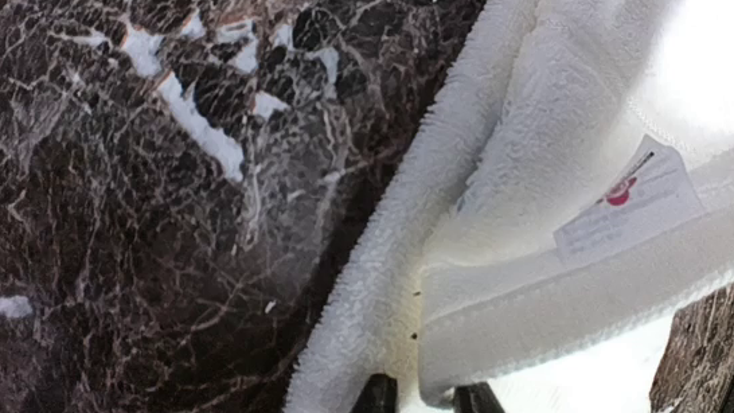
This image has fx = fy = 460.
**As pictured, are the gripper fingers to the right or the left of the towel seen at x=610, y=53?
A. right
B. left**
B. left

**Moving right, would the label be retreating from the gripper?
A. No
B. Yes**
B. Yes

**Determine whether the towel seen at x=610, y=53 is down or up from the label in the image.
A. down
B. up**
B. up

